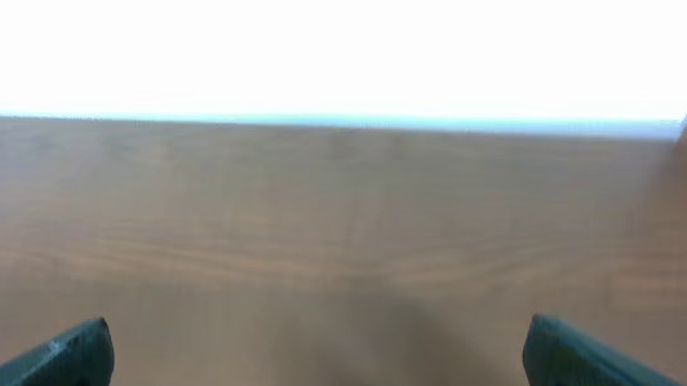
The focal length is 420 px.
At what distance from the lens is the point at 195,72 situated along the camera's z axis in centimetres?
64.1

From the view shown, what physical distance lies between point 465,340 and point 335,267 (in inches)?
5.60

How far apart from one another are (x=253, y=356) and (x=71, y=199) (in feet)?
1.104

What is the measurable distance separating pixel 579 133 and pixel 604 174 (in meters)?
0.119

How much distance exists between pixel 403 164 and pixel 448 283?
21.8 centimetres

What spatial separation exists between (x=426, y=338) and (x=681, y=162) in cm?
52.6

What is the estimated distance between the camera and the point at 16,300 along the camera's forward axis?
38.0 cm

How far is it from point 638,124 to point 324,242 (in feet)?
1.864

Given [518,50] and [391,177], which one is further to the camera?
[518,50]

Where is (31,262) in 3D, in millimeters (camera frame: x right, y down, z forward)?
(-331, 74, 419)

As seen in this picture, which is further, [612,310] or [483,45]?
[483,45]

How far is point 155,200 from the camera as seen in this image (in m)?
0.512

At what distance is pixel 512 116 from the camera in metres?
0.690

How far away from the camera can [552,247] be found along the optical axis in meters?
0.481

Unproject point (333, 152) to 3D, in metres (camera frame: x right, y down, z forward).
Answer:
(-0.015, -0.058, 0.618)

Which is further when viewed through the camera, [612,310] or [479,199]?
[479,199]

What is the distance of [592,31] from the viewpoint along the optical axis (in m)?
0.613

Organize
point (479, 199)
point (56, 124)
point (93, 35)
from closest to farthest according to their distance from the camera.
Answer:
1. point (479, 199)
2. point (93, 35)
3. point (56, 124)

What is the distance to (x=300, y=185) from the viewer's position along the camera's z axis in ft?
1.812

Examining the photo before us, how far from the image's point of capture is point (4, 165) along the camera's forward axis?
0.555 metres

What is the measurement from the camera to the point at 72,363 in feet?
0.255

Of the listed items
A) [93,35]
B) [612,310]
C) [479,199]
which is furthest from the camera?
[93,35]

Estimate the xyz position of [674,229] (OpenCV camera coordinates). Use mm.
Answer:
(391, 43, 519)
